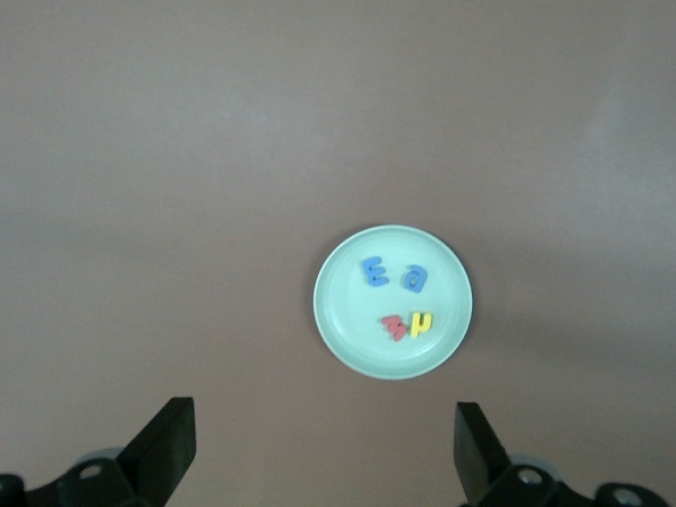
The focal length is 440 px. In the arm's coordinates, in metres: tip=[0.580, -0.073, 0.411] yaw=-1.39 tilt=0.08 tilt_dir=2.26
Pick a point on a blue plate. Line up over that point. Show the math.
Blue plate: at (389, 274)
Where the gripper would land: (369, 263)
Gap right in the image: about 0.026 m
Gap up in the image: about -0.014 m
Image right, in the arm's axes = (cos(yaw), sin(yaw)) = (cos(-1.39), sin(-1.39)) = (0.180, -0.984)
Image up, in the arm's axes = (-sin(yaw), cos(yaw)) = (0.984, 0.180)
Move = gap right * image right + gap up * image up = 0.026 * (0.180, -0.984) + (-0.014) * (0.984, 0.180) = (-0.009, -0.028) m
New position = tip + move = (0.580, -0.073) + (-0.009, -0.028) = (0.571, -0.101) m
Length of the move = sqrt((-0.009)^2 + (-0.028)^2) = 0.029 m
Lined up to begin with (within 0.02 m)? 0.029 >= 0.02, so no
